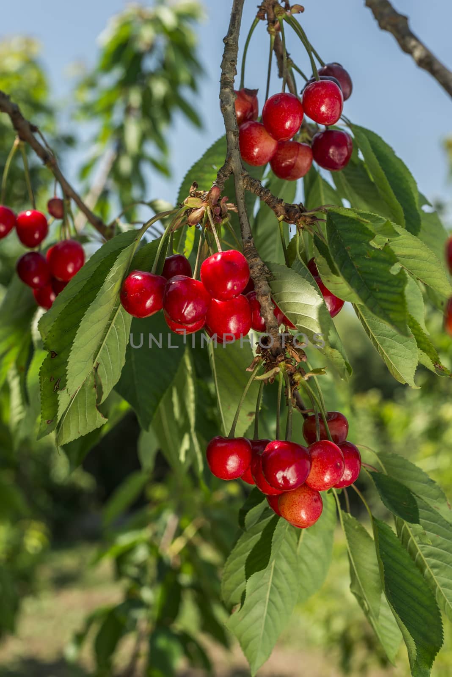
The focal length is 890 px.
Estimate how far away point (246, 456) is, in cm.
40.7
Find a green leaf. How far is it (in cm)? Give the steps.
Pixel: (369, 585)
Opposite edges: (347, 513), (393, 662)
Apparent size = sqrt((393 - 347)**2 + (662 - 513)**2) = 156 px
Physical size ~ 7.7 cm
Distance = focal length * physical size / apparent size = 890 * 7.7 / 156 = 43.9 cm
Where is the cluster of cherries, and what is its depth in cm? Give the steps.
Pixel: (291, 467)
Opposite edges: (210, 467), (360, 466)
Apparent size = sqrt((360 - 210)**2 + (467 - 466)**2) = 150 px
Physical size ~ 6.7 cm
Distance = focal length * physical size / apparent size = 890 * 6.7 / 150 = 39.8 cm
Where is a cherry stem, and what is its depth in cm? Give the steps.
Pixel: (243, 399)
Opposite edges: (229, 436), (260, 359)
Apparent size = sqrt((260 - 229)**2 + (436 - 359)**2) = 83 px
Physical size ~ 3.8 cm
Distance = focal length * physical size / apparent size = 890 * 3.8 / 83 = 40.7 cm
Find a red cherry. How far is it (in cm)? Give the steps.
Pixel: (257, 468)
Opposite edges: (254, 439), (267, 496)
Apparent size = sqrt((267 - 254)**2 + (496 - 439)**2) = 58 px
Physical size ~ 2.7 cm
Distance = focal length * physical size / apparent size = 890 * 2.7 / 58 = 41.4 cm
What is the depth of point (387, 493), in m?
0.425
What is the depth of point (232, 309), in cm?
39.3
